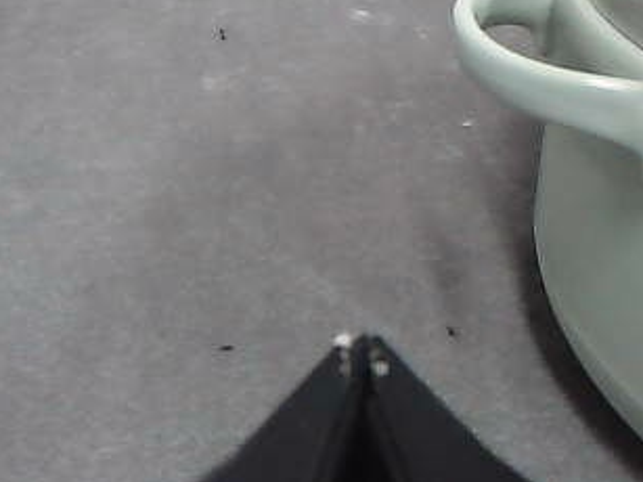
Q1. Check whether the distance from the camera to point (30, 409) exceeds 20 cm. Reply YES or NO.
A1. YES

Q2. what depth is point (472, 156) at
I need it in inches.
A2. roughly 15.5 in

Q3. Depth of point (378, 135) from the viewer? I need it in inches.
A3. roughly 16.3 in

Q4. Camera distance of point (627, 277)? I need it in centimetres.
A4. roughly 22.6 cm

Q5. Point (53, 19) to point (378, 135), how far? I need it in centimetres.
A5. roughly 22.6 cm

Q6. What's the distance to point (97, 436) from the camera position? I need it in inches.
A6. roughly 11.2 in

